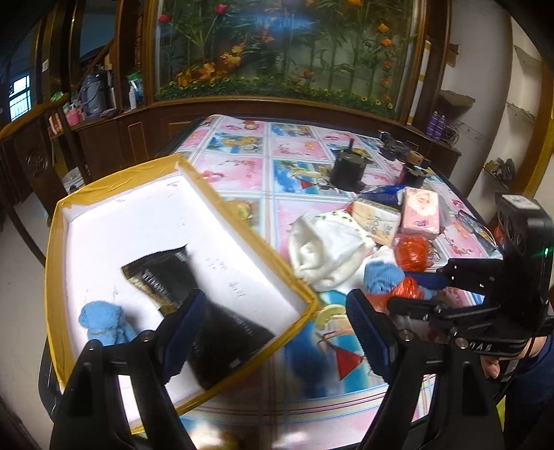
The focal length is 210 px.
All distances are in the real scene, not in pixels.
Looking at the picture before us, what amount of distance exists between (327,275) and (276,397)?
12.0cm

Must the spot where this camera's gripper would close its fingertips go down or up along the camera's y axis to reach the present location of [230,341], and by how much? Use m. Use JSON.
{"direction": "down", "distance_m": 0.047}

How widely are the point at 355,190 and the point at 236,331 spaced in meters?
0.32

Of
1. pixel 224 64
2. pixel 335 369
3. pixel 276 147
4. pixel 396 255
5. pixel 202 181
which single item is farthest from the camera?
pixel 224 64

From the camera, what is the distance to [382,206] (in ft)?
0.81

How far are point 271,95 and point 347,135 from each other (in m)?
0.82

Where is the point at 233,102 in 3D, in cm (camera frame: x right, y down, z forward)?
(-26.9, -81.9, 112.9)

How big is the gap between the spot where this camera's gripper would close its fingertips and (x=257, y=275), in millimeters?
93

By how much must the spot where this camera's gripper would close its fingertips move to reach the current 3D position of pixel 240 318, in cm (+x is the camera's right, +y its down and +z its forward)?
(-2.9, 3.3, 2.8)

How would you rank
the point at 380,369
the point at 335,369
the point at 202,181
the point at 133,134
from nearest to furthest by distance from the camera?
1. the point at 380,369
2. the point at 335,369
3. the point at 202,181
4. the point at 133,134

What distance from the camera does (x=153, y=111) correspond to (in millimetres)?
1082

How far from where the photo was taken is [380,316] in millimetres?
84

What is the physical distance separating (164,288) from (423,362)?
17.8 cm

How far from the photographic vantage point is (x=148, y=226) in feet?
0.81

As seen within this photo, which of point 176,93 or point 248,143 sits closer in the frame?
point 248,143

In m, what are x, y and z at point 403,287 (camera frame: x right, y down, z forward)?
(0.117, 0.050, 0.167)

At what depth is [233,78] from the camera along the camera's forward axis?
42.63 inches

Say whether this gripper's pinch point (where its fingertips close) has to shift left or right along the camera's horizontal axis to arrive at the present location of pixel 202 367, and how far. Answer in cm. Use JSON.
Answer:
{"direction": "left", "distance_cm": 5.5}

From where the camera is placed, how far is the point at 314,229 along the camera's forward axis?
0.17 meters

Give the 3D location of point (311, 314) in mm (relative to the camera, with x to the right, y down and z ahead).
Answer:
(27, 64, 157)

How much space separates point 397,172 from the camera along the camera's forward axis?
484 mm

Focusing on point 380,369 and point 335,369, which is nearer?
point 380,369

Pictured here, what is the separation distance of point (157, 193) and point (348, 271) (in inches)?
11.52

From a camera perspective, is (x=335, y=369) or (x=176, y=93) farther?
(x=176, y=93)

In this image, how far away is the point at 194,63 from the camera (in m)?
0.97

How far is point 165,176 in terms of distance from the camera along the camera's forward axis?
0.32 metres

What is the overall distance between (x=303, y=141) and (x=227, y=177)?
11.13 inches
